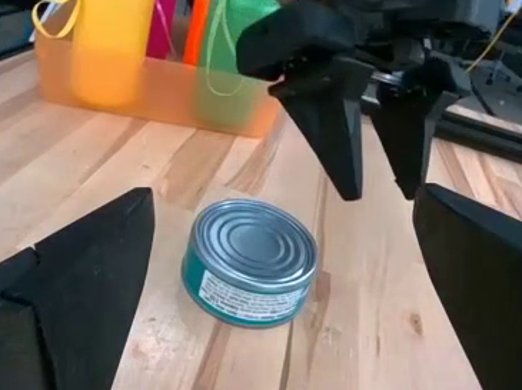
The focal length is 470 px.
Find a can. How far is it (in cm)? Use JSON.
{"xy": [252, 263], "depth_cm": 28.3}
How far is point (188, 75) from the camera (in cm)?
45.8
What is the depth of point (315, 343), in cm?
28.0
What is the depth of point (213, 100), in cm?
47.5
